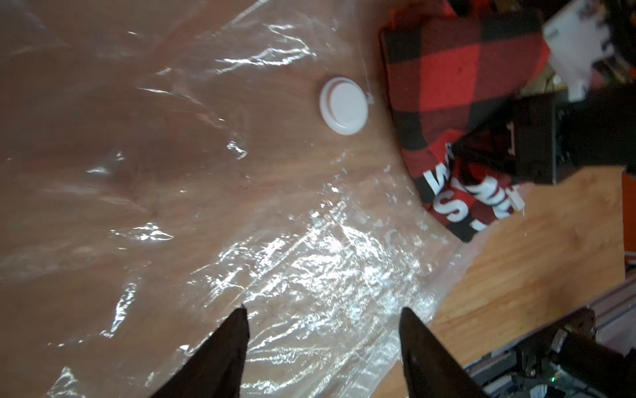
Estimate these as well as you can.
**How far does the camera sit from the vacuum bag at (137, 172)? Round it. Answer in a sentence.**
Measured from the camera, the vacuum bag at (137, 172) is 7 in away.

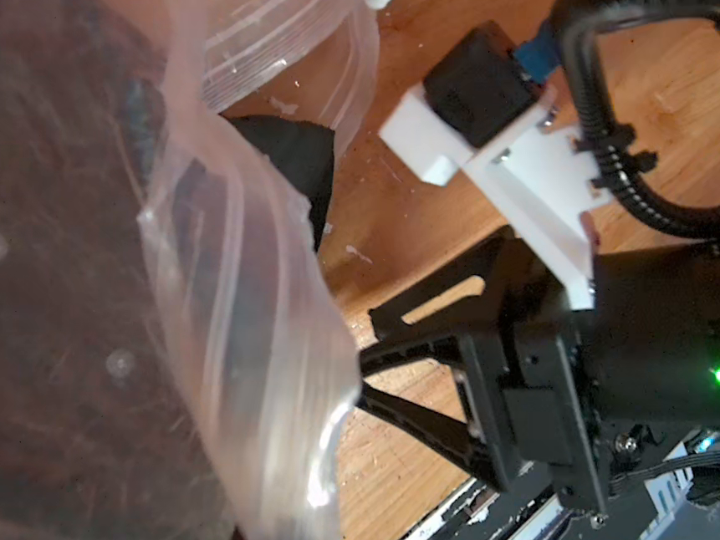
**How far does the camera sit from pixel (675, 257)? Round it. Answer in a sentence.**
Measured from the camera, pixel (675, 257) is 8 in away.

